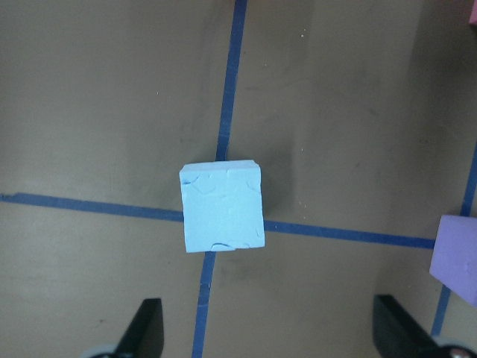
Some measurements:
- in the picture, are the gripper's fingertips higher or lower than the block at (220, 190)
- In the picture, the gripper's fingertips appear lower than the block at (220, 190).
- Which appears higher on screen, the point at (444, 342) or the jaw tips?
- The jaw tips are higher in the picture.
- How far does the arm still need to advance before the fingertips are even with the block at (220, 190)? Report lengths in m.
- Still 0.095 m.
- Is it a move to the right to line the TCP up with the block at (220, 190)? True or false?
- False.
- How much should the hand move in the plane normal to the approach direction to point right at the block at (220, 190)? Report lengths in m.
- The gripper should go 0.026 m to the left and 0.039 m up.
